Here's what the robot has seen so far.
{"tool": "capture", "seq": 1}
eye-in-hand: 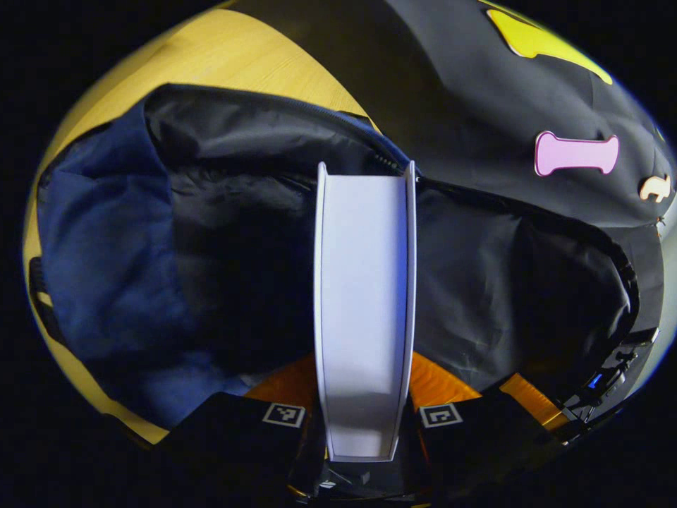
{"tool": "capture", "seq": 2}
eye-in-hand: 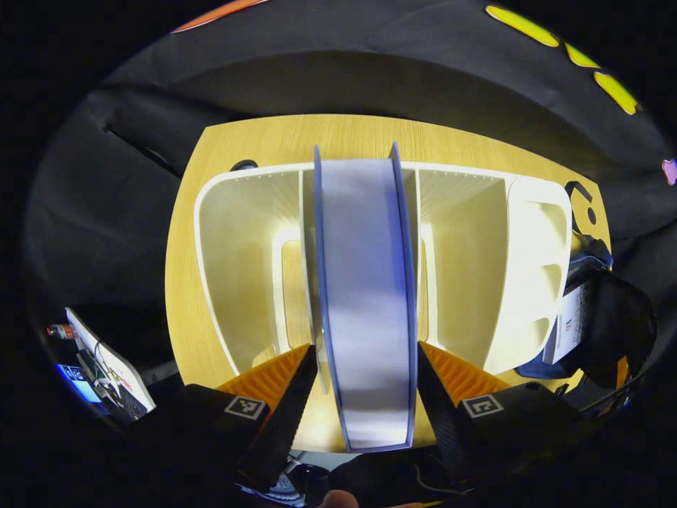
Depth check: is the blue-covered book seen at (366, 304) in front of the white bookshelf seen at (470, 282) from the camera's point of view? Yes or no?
Yes
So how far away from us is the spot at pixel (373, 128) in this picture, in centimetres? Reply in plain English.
The camera is 34.6 cm from the spot at pixel (373, 128).
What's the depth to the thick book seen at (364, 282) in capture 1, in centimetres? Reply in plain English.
I'd estimate 9.1 cm.
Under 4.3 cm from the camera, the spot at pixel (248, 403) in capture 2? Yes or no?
No
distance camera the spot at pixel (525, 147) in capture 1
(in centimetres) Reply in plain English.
Around 30.0 cm.
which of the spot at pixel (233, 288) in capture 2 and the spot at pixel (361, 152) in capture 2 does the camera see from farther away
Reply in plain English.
My answer is the spot at pixel (361, 152) in capture 2.
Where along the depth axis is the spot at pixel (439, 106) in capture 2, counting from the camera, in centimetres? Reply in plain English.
I'd estimate 27.5 cm.
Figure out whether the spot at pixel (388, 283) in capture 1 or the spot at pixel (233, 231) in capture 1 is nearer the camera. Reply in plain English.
The spot at pixel (388, 283) in capture 1 is closer to the camera.
